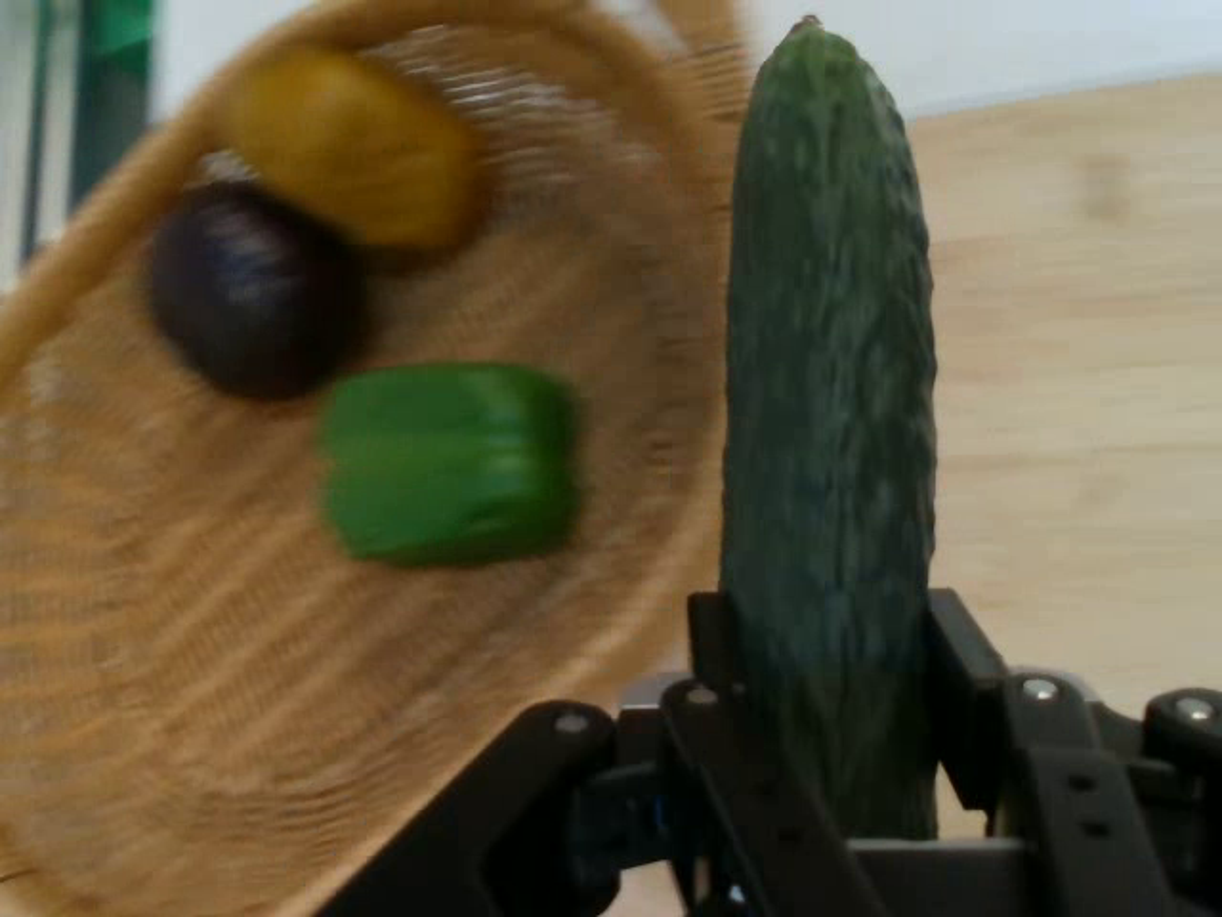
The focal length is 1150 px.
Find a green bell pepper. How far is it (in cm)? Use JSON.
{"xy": [447, 465], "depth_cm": 36.4}
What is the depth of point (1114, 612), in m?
0.343
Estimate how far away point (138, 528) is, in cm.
48.3
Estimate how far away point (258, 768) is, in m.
0.439
